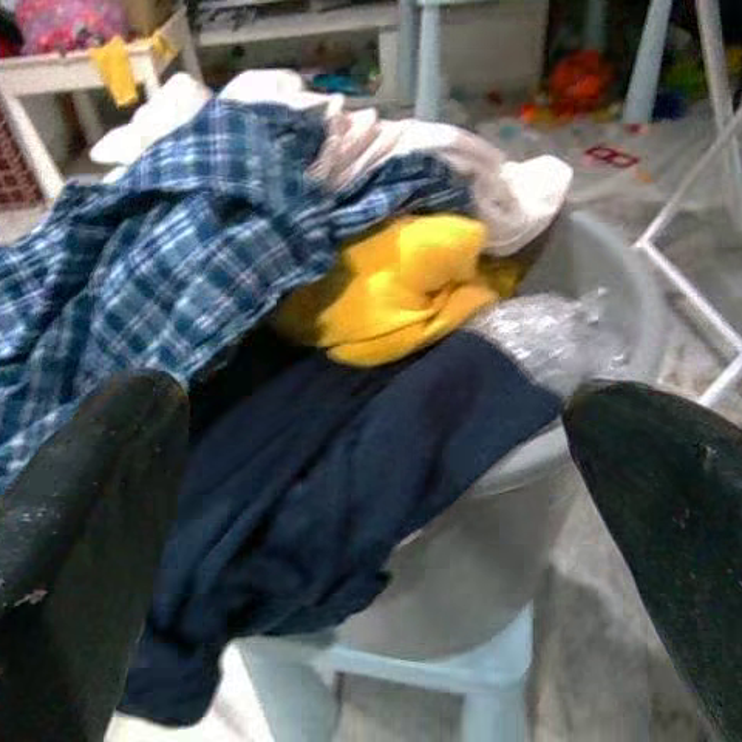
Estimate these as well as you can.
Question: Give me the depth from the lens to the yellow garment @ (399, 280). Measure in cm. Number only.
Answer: 33.4

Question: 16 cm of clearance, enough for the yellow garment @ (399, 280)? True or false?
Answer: True.

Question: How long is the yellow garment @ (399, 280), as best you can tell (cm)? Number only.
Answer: 11.9

